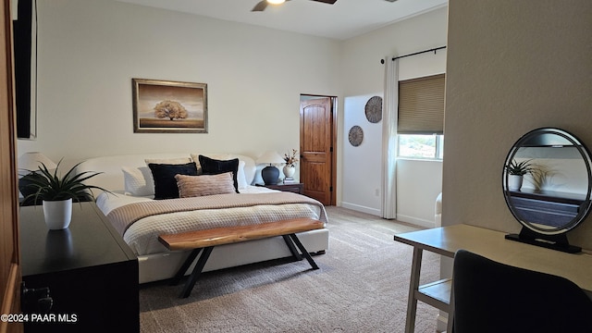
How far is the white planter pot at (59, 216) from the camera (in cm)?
161.7
